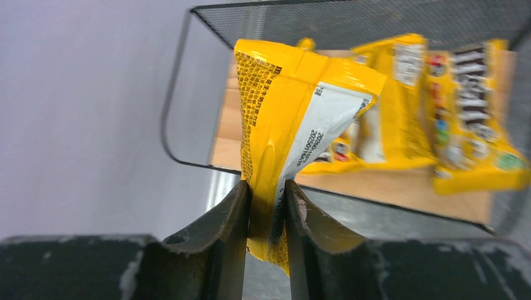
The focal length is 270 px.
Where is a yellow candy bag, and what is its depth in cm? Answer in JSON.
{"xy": [481, 165], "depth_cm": 20.8}
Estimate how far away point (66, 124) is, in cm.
31.8
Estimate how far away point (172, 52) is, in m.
0.448
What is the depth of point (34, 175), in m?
0.297
